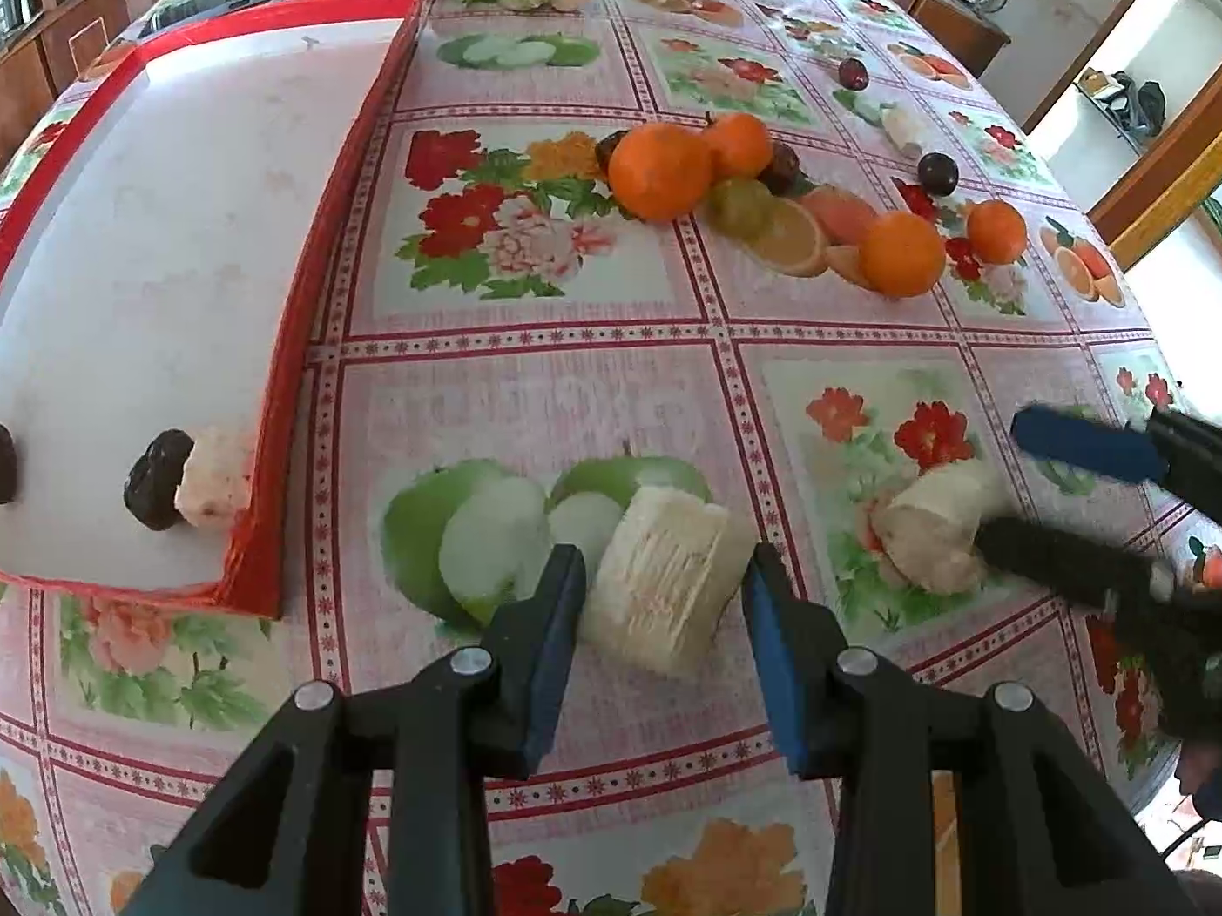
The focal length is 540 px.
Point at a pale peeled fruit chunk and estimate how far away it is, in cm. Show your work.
Position in the image: (671, 569)
Endpoints: (628, 661), (703, 501)
Span in the image = sqrt((703 - 628)^2 + (661 - 501)^2) = 177 px
Actual span ≈ 3.6 cm
Depth = focal length * actual span / span in the image = 540 * 3.6 / 177 = 11.0 cm
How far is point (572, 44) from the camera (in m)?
0.237
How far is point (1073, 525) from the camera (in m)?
0.184
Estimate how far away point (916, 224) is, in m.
0.187
